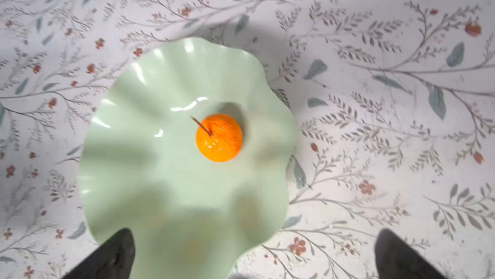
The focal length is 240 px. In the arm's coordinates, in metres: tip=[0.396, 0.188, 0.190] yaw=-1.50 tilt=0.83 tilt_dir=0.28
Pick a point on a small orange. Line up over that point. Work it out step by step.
Small orange: pixel (220, 146)
Going straight down, the gripper lands at: (285, 217)
Offset right in the image ≈ -0.066 m
Offset up in the image ≈ 0.062 m
Image right, in the arm's axes = (cos(yaw), sin(yaw)) = (cos(-1.50), sin(-1.50)) = (0.071, -0.997)
Image up, in the arm's axes = (-sin(yaw), cos(yaw)) = (0.997, 0.071)
Move = offset right · image right + offset up · image up = -0.066 · (0.071, -0.997) + 0.062 · (0.997, 0.071) = (0.057, 0.070) m
Goal = tip + move = (0.396, 0.188) + (0.057, 0.070) = (0.453, 0.258) m
Distance to move = √(0.057² + 0.070²) = 0.090 m
Lined up to begin with (within 0.02 m)? 0.090 ≥ 0.02, so no
